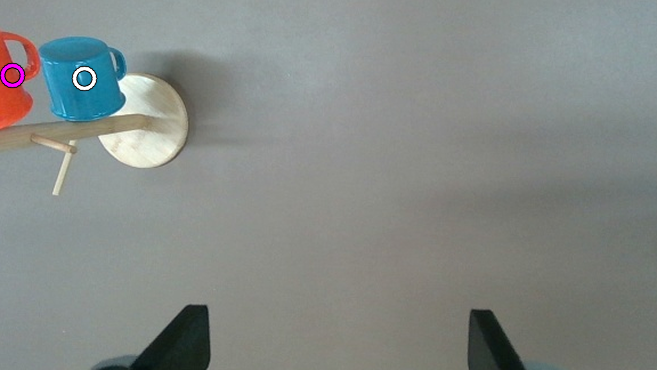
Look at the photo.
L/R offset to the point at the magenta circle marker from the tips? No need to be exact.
28 cm to the left
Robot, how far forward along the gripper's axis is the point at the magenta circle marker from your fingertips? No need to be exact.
about 20 cm
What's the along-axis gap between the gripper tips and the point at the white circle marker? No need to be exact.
about 31 cm
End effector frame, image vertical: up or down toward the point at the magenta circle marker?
up
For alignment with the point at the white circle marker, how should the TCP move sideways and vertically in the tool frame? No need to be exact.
29 cm to the left and 13 cm up
